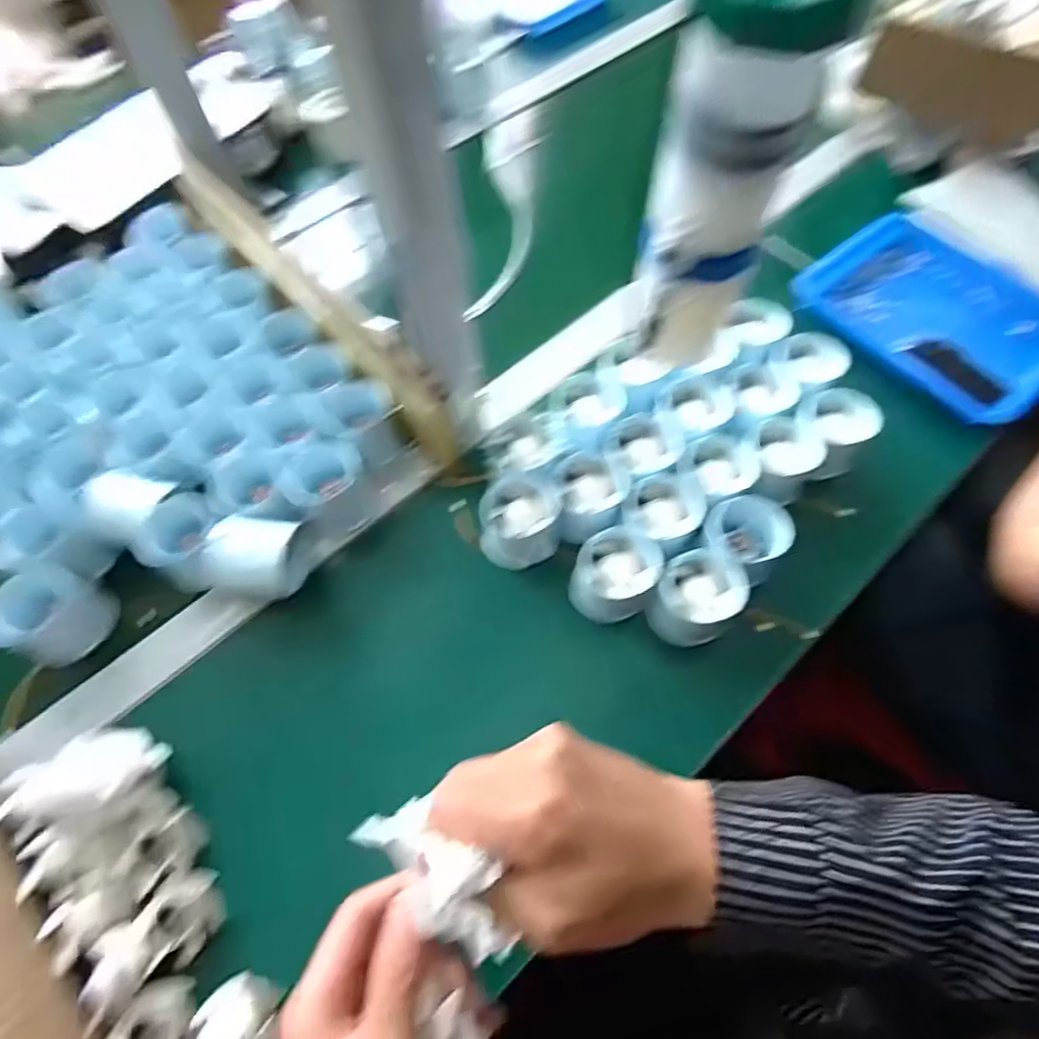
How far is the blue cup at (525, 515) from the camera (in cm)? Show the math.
Endpoints: (518, 470), (518, 571)
True size ≈ 7.6 cm
Size in pixels = 571 − 470 = 101 px
Focal length ≈ 600 px
Depth = focal length × true size ÷ size in pixels = 600 × 7.6 ÷ 101 = 45.1 cm
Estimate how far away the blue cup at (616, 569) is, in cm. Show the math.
Endpoints: (616, 526), (616, 623)
True size ≈ 7.0 cm
Size in pixels = 623 − 526 = 97 px
Depth = focal length × true size ÷ size in pixels = 600 × 7.0 ÷ 97 = 43.3 cm
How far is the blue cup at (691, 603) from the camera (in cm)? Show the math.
Endpoints: (649, 600), (749, 599)
True size ≈ 7.1 cm
Size in pixels = √((749 − 649)² + (600 − 599)²) = 100 px
Depth = focal length × true size ÷ size in pixels = 600 × 7.1 ÷ 100 = 42.6 cm
